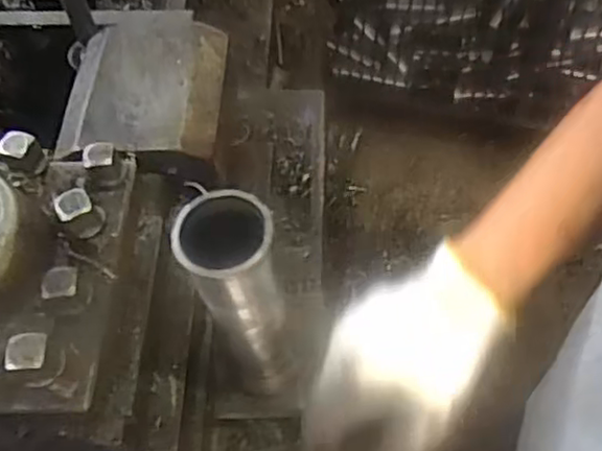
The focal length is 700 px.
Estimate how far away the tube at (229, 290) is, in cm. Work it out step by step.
Edge pixels: (233, 189), (264, 390)
Real span ≈ 12.7 cm
Span in pixels = sqrt((264 - 233)^2 + (390 - 189)^2) = 203 px
Distance = focal length * real span / span in pixels = 700 * 12.7 / 203 = 43.8 cm
